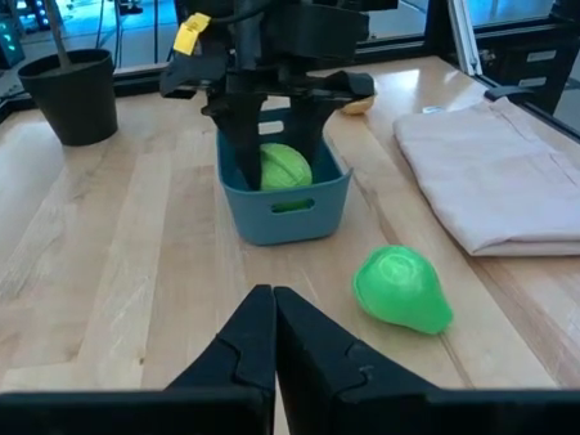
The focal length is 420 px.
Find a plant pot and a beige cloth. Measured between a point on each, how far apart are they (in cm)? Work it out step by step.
Plant pot: at (73, 92), depth ~ 51.1 cm
Beige cloth: at (520, 206), depth ~ 32.5 cm
Difference across the image ~ 45.2 cm
Depth difference = 51.1 - 32.5 = 18.6 cm
Distance = sqrt(difference across the image**2 + depth difference**2) = sqrt(45.2**2 + 18.6**2) = 48.9 cm
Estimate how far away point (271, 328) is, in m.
0.08
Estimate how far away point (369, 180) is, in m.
0.41
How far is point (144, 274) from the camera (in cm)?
34.0
